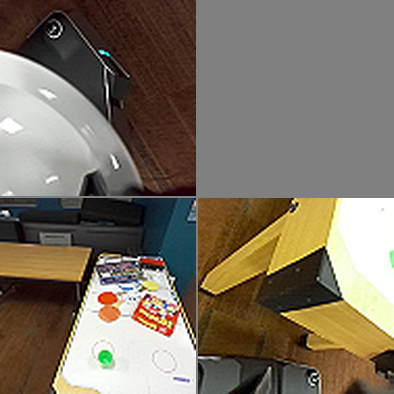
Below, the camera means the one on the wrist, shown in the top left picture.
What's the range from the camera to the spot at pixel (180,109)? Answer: It's about 79.1cm away.
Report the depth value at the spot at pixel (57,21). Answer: Depth: 54.9cm.
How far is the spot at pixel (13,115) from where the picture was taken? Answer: That's 16.6cm.
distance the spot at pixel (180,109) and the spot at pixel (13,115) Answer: About 74.4cm apart.
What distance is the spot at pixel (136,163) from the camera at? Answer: The depth is 89.6cm.
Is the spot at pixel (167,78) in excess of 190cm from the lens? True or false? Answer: false
